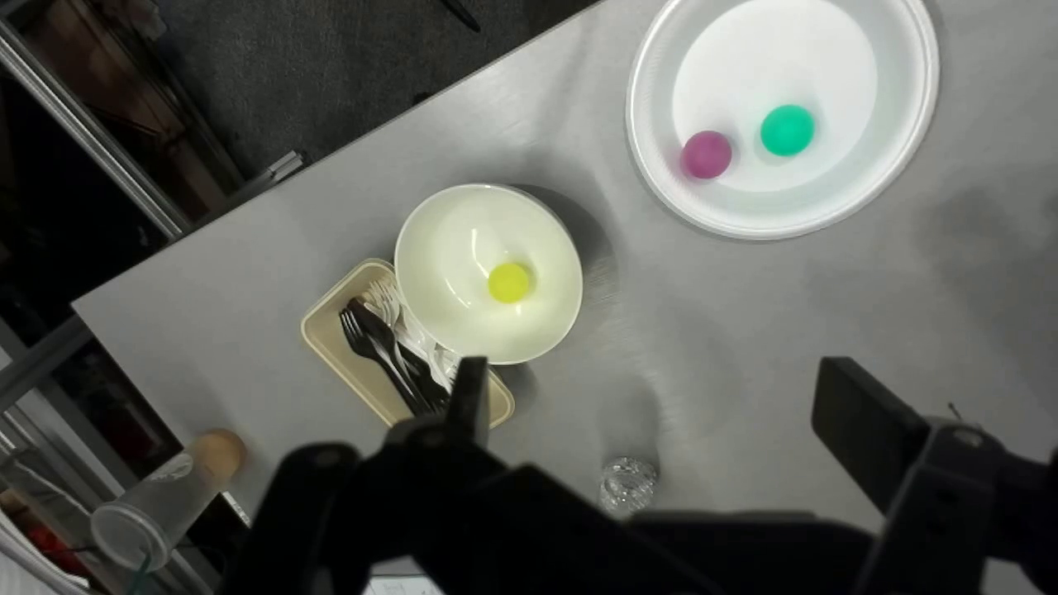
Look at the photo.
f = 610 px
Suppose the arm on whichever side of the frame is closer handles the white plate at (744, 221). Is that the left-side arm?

no

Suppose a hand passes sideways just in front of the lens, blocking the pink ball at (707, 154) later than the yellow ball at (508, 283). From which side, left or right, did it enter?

left

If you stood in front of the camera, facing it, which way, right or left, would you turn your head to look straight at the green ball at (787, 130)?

left

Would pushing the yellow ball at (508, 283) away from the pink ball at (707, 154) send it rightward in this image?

no

